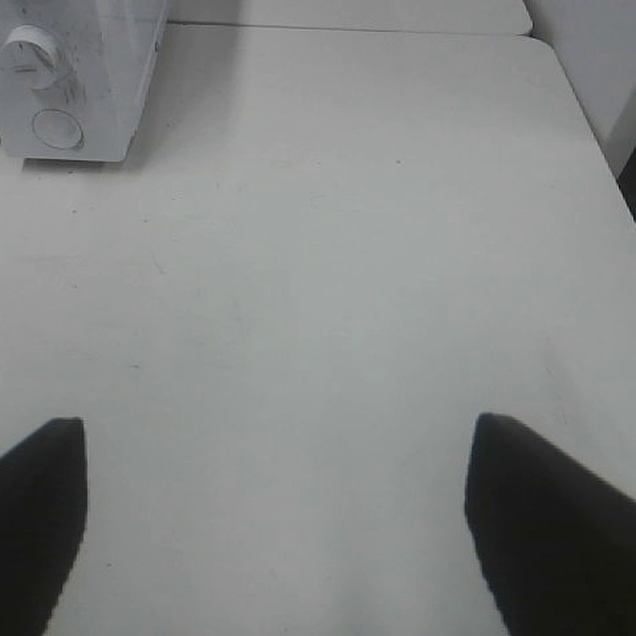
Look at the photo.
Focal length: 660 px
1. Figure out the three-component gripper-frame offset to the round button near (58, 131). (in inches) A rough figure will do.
Left by 6 inches, up by 0 inches, forward by 16 inches.
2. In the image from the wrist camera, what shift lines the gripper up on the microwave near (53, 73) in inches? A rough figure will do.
Left by 6 inches, up by 2 inches.
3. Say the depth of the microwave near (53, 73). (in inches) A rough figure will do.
17 inches.
